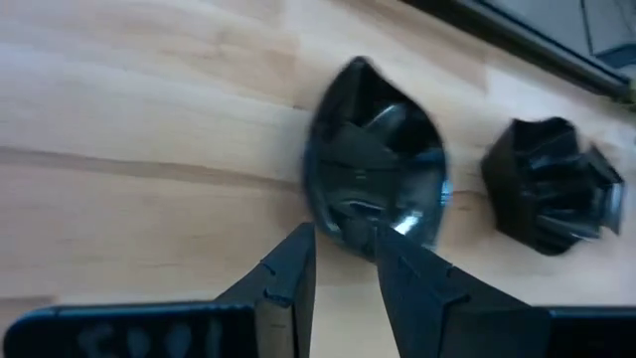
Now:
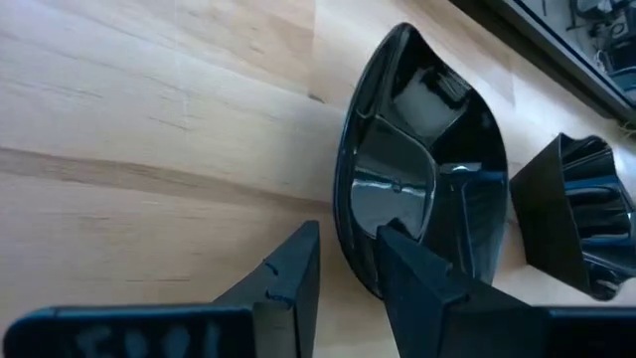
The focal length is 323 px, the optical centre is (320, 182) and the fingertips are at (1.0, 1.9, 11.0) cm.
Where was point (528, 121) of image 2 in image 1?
[501, 106]
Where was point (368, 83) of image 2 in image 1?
[328, 101]
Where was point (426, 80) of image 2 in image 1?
[378, 96]
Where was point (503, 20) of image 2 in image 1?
[478, 23]
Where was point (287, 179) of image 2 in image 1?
[276, 167]
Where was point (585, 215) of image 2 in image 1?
[549, 187]
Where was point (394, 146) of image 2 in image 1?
[356, 143]
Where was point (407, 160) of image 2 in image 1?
[367, 152]
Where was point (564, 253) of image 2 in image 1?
[523, 220]
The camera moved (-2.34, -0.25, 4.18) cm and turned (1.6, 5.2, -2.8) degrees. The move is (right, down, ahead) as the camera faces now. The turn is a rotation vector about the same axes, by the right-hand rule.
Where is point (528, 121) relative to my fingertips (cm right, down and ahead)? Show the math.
In image 1: (501, 106)
Lens distortion: small
Without the rotation = (501, 106) rotated by (-1.6, -5.2, 2.8) degrees = (466, 126)
Parallax in x = 466 - 528 = -62 px
Pixels from centre = 466 - 320 = 146 px
Depth = (focal length · move right - pixels from centre · move ahead) / parallax = (323 · (-2.34) - 146 · 4.18) / (-62) = (-755.82 - 610.28) / (-62) = -1366.1 / (-62) = 22.0 cm
Right of the camera ≈ 14.3 cm
Down from the camera ≈ -4.2 cm
From the fingertips = (right, down, depth) - fingertips = (14.3, -4.2, 22.0) - (1.0, 1.9, 11.0) = (13.3, -6.1, 11.0) cm
Between the fingers? no
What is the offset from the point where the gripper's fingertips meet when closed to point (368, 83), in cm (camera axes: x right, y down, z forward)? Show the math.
In image 1: (328, 101)
Lens distortion: small
Without the rotation = (328, 101) rotated by (-1.6, -5.2, 2.8) degrees = (302, 110)
Parallax in x = 302 - 368 = -66 px
Pixels from centre = 302 - 320 = -18 px
Depth = (focal length · move right - pixels from centre · move ahead) / parallax = (323 · (-2.34) - (-18) · 4.18) / (-66) = (-755.82 - (-75.24)) / (-66) = -680.58 / (-66) = 10.3 cm
Right of the camera = (x - centre x) · depth / focal length = (368 - 320) · 10.3 / 323 = 1.5 cm
Down from the camera = (y - centre y) · depth / focal length = (83 - 182) · 10.3 / 323 = -3.2 cm
From the fingertips = (right, down, depth) - fingertips = (1.5, -3.2, 10.3) - (1.0, 1.9, 11.0) = (0.5, -5.1, -0.7) cm
Between the fingers? no
